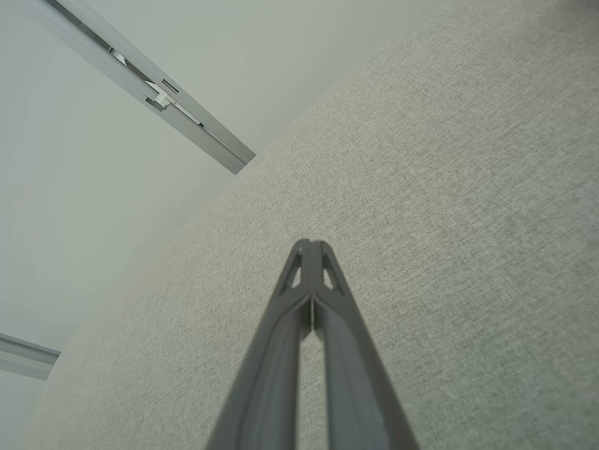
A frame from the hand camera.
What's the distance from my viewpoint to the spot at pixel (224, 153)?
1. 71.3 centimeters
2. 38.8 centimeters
1.
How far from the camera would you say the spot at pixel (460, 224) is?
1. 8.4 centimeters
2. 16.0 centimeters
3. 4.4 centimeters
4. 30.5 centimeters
2.
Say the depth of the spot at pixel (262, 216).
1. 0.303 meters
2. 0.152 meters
1.
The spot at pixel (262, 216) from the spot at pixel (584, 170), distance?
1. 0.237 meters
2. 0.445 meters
1.
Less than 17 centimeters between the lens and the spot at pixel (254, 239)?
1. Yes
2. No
2.
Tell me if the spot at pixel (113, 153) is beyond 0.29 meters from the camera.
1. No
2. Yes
2.
